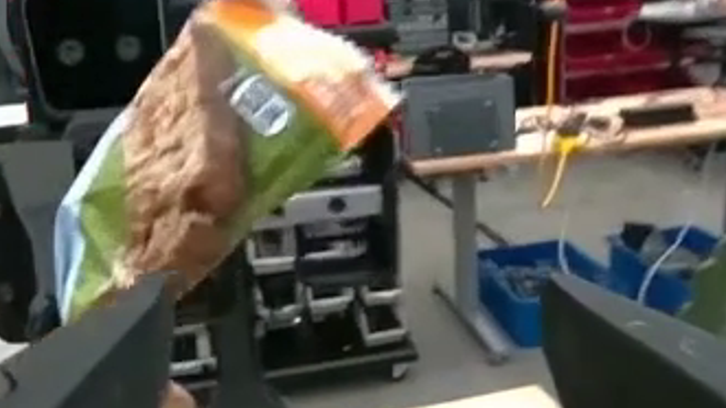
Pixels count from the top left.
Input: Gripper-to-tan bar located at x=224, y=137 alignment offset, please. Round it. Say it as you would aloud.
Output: Left by two centimetres, then up by two centimetres.
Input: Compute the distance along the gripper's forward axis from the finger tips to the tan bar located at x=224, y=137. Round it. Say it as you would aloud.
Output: Three centimetres.
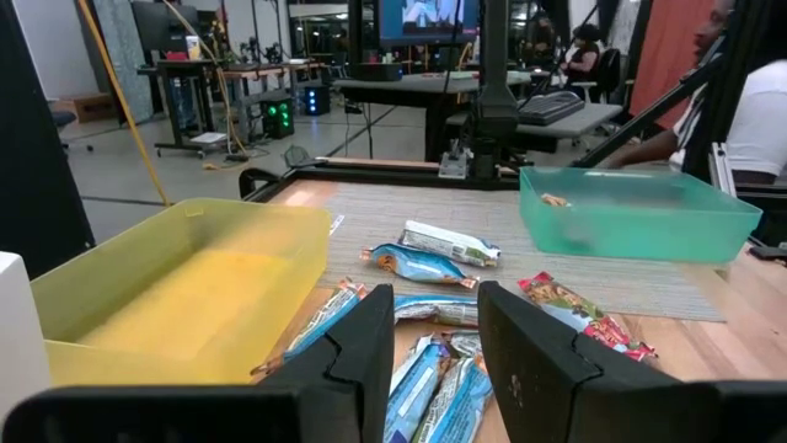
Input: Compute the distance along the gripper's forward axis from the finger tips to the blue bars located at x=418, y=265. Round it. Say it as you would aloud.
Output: Thirty centimetres.
